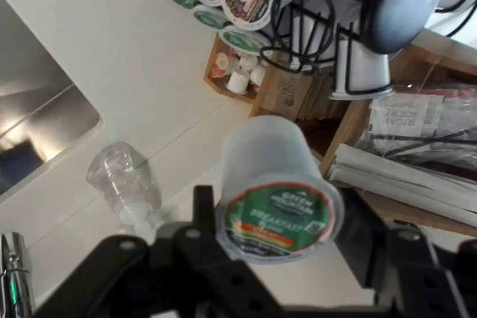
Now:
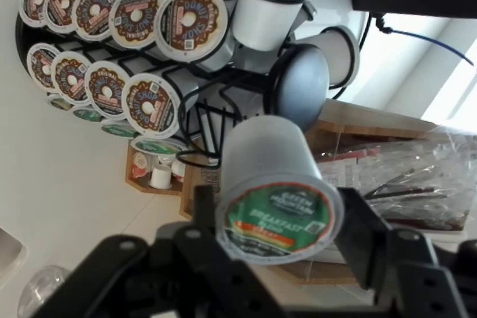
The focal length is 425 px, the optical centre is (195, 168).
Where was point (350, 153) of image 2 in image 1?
[439, 90]
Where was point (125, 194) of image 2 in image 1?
[201, 92]
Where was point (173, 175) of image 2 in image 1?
[250, 83]
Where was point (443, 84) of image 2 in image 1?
out of view
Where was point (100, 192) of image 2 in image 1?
[178, 84]
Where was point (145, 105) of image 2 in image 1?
out of view
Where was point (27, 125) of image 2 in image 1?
[124, 2]
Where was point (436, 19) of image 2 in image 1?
out of view
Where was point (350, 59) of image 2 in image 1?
out of view
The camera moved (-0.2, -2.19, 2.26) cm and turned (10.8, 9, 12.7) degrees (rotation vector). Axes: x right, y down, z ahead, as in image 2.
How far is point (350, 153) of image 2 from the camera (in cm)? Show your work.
In image 1: (439, 90)
Lens distortion: small
Corrected for the turn = (439, 90) rotated by (-10.8, -9, -12.7) degrees = (340, 133)
Parallax in y = 133 - 153 = -20 px
Pixels from centre = 133 - 168 = -35 px
Depth = (focal length * move down - pixels from centre * move ahead) / parallax = (425 * (-2.19) - (-35) * 2.26) / (-20) = (-930.75 - (-79.1)) / (-20) = -851.65 / (-20) = 42.6 cm
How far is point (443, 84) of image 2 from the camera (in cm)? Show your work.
In image 1: out of view, so can't triangulate
Estimated depth: about 116.1 cm
